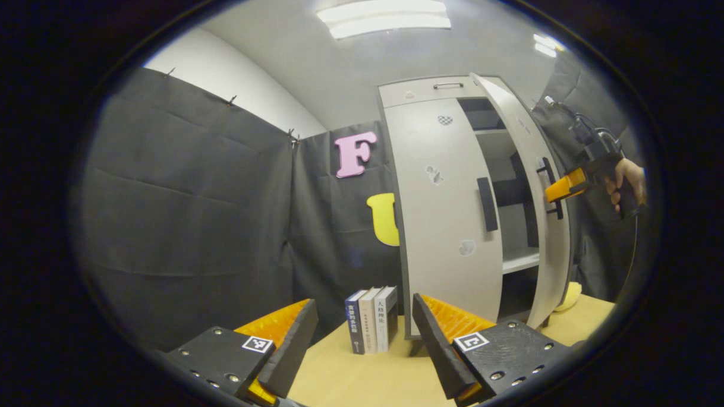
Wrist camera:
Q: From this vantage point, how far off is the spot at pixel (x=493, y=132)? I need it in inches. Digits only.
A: 18.1
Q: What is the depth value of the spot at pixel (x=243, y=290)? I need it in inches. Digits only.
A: 27.0
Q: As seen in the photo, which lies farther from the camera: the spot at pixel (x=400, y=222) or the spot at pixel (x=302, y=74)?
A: spot at pixel (x=302, y=74)
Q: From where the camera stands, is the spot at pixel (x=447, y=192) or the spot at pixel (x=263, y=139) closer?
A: spot at pixel (x=447, y=192)
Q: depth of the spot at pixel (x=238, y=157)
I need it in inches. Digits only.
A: 32.7
